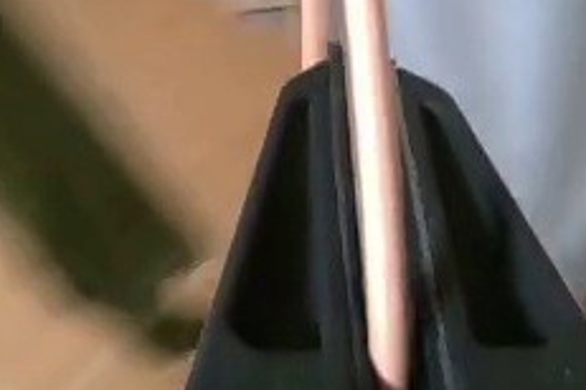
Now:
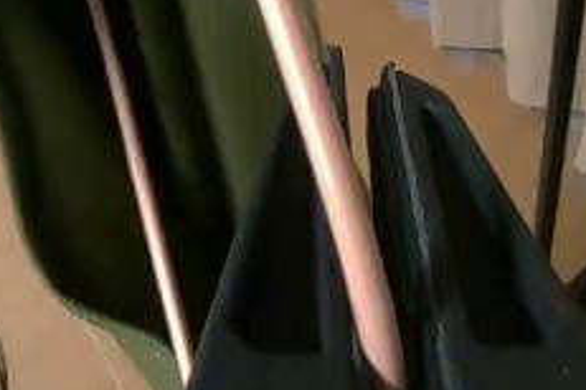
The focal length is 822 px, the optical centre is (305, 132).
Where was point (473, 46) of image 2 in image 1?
[270, 4]
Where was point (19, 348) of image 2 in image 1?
out of view
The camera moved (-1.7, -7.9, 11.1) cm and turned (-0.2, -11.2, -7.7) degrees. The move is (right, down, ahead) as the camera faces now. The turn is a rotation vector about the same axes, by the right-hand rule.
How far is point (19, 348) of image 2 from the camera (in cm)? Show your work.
Same point in image 1: out of view, so can't triangulate
Estimated depth ≈ 127.6 cm
